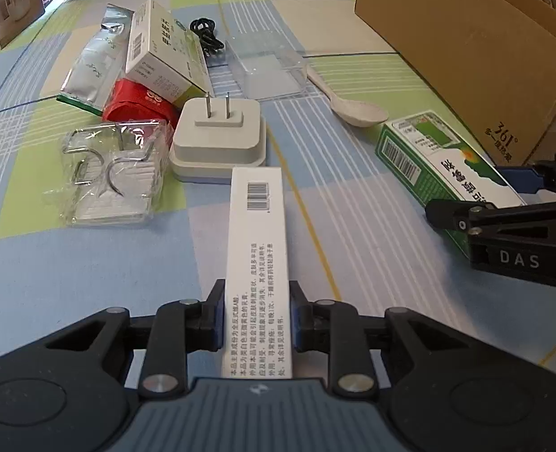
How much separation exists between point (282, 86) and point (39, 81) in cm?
27.3

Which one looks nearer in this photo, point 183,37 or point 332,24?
point 183,37

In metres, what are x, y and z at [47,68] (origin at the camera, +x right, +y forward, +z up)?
(-0.271, 0.293, 0.183)

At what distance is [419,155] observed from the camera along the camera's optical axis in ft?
0.674

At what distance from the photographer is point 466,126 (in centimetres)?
28.2

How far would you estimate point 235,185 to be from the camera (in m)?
0.162

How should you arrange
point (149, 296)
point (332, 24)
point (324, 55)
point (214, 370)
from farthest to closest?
1. point (332, 24)
2. point (324, 55)
3. point (149, 296)
4. point (214, 370)

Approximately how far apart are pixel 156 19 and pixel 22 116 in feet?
0.542

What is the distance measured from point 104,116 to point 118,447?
22.8 centimetres

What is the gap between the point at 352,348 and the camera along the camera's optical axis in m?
0.077

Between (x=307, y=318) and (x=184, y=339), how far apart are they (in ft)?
0.135

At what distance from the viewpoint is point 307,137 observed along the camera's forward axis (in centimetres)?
25.0

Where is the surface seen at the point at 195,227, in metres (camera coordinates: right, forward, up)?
(-0.049, 0.197, -0.001)

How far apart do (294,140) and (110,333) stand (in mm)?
202

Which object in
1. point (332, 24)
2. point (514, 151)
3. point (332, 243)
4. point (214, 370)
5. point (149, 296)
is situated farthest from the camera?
point (332, 24)

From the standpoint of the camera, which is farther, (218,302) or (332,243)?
(332,243)

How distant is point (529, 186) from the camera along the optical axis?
181 mm

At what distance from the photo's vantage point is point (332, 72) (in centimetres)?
31.0

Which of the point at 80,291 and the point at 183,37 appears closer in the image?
the point at 80,291

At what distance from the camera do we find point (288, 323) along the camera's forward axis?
12.5cm

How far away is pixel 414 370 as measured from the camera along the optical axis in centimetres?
6.4

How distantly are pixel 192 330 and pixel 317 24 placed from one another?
0.406 meters

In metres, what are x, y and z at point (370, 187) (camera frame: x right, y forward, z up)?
(0.065, 0.226, 0.026)
